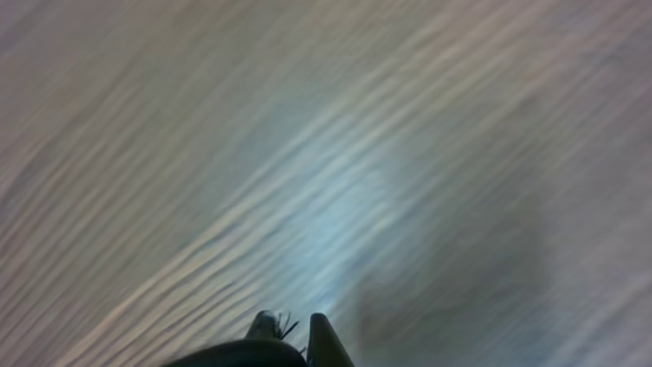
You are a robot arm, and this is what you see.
Quick one: depth of point column 601, row 76 (mm)? A rough figure will do. Reply in plain English.
=> Around 204 mm.
Point column 275, row 79: more than 420 mm from the lens or not?
=> No.
Please report the distance between the lens and point column 380, row 147. I need it in mm. A rough figure will do. Reply in plain English.
=> Roughly 215 mm from the viewpoint.
